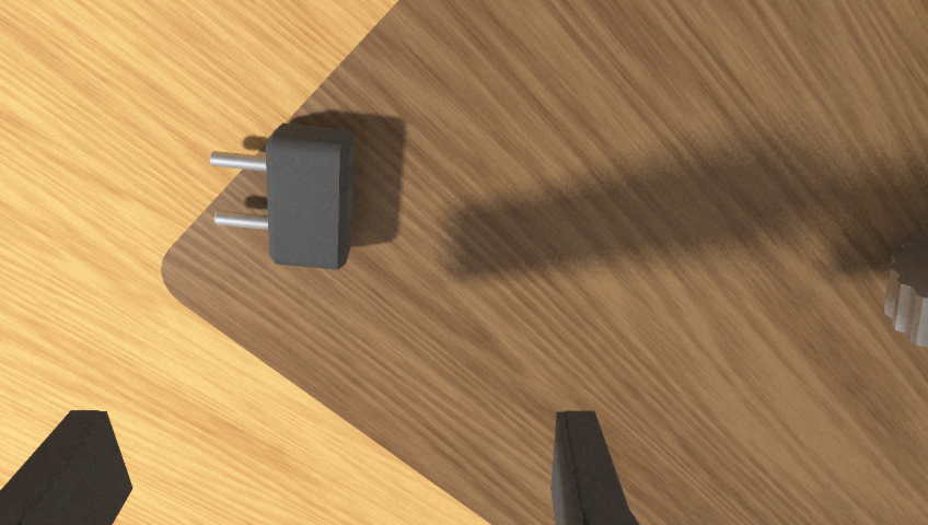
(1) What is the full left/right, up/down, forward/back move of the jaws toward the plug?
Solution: That's 0.017 m left, 0.037 m up and 0.062 m forward.
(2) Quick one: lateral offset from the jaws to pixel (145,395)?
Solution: About 0.089 m left, I think.
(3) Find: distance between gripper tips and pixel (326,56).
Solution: My estimate: 0.107 m.
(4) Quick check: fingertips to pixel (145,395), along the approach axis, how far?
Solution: Pixel (145,395): 0.079 m.
